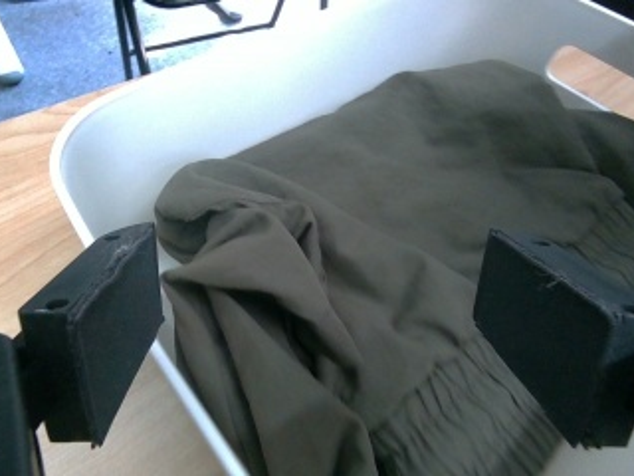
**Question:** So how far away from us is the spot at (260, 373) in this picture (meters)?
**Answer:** 0.123m

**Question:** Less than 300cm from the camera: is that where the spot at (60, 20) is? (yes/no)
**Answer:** yes

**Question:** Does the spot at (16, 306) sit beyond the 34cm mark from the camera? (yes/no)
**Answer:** no

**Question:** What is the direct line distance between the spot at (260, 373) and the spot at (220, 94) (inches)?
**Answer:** 5.0in

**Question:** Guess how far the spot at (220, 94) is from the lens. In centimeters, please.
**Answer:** 19.1cm

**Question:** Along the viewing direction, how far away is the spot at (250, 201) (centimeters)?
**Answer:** 16.2cm

